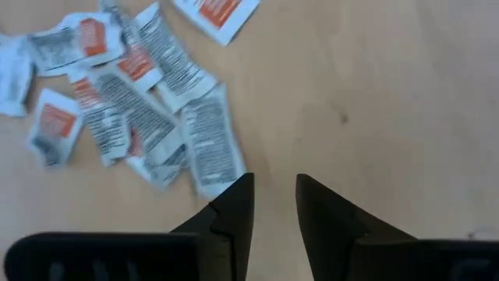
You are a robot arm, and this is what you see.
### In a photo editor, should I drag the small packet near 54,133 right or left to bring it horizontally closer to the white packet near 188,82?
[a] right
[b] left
a

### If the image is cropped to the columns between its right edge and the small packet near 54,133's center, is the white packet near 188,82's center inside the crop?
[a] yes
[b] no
a

